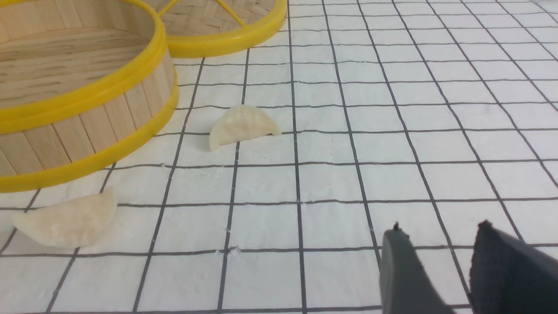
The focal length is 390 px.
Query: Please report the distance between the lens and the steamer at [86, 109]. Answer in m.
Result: 0.277 m
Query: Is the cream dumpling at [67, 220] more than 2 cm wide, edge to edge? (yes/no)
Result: yes
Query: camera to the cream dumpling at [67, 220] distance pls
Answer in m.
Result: 0.249 m
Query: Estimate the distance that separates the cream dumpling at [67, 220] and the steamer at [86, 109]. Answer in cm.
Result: 7.9 cm
